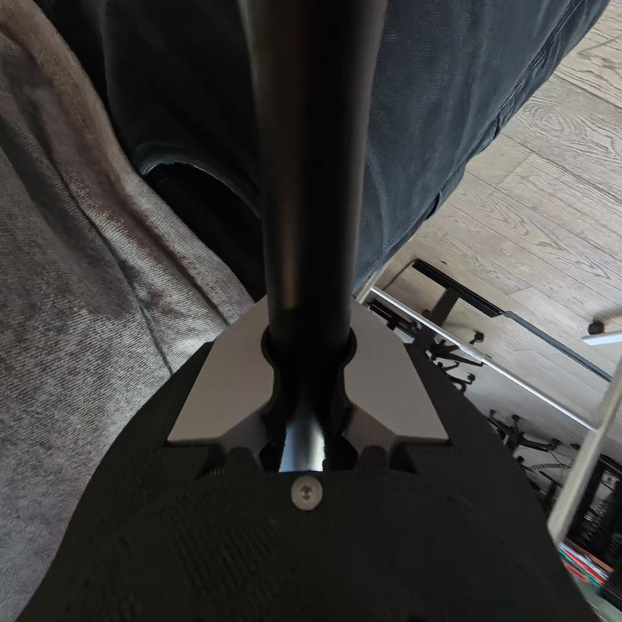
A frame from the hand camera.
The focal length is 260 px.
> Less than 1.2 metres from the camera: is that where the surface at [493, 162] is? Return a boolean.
True
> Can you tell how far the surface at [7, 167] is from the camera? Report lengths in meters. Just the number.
0.121
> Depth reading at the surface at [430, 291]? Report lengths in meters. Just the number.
1.799
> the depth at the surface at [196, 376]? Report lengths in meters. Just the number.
0.081
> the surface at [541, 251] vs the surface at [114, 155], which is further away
surface at [541, 251]
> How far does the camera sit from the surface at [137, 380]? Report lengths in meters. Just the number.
0.154
